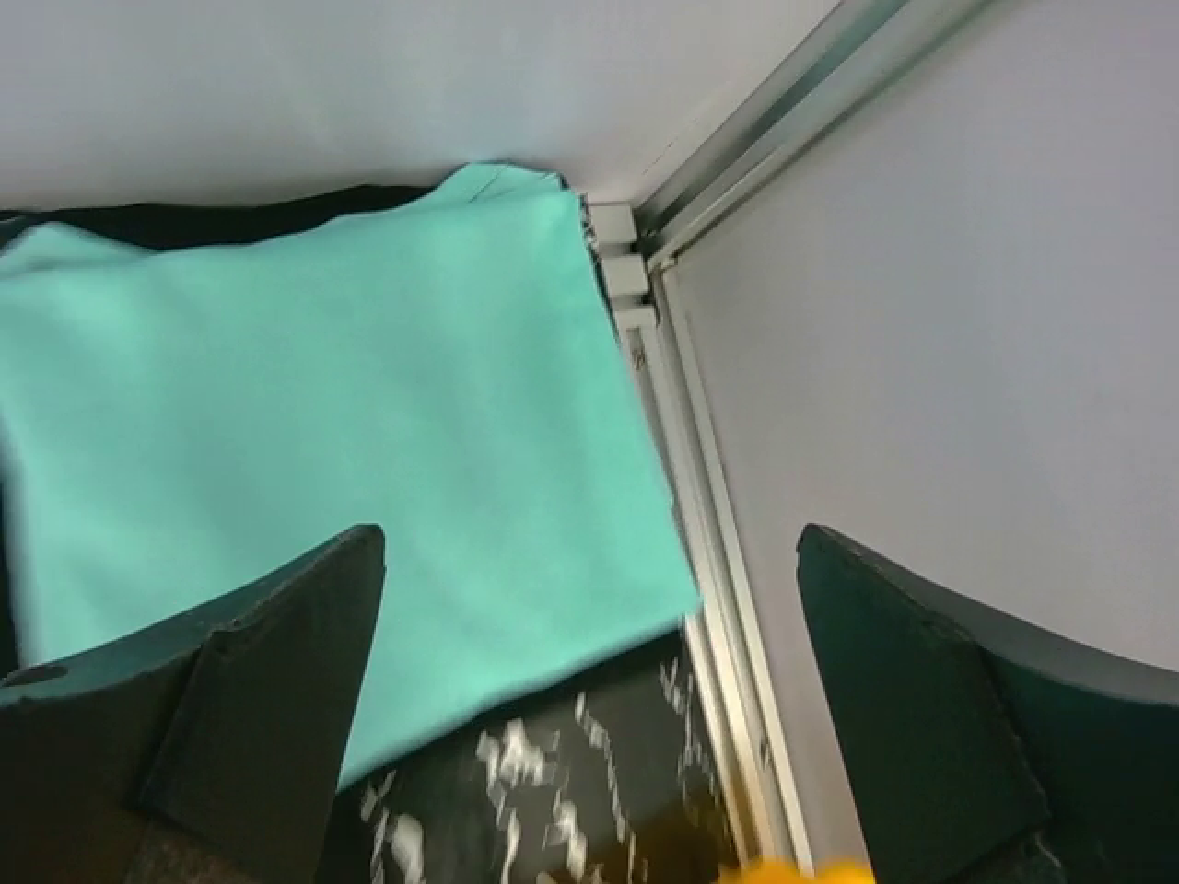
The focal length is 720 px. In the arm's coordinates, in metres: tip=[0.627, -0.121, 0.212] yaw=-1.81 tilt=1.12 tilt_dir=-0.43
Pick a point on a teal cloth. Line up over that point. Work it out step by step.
Teal cloth: pixel (408, 369)
Spot straight below the gripper: (455, 574)
Error right in the image: about -0.022 m
Error up in the image: about 0.083 m
Image right, in the arm's axes = (cos(yaw), sin(yaw)) = (cos(-1.81), sin(-1.81)) = (-0.237, -0.972)
Image up, in the arm's axes = (-sin(yaw), cos(yaw)) = (0.972, -0.237)
Move = error right * image right + error up * image up = -0.022 * (-0.237, -0.972) + 0.083 * (0.972, -0.237) = (0.086, 0.002) m
Goal = tip + move = (0.627, -0.121) + (0.086, 0.002) = (0.713, -0.119) m
Length of the move = sqrt(0.086^2 + 0.002^2) = 0.086 m
Already lined up (within 0.02 m)? 0.086 >= 0.02, so no
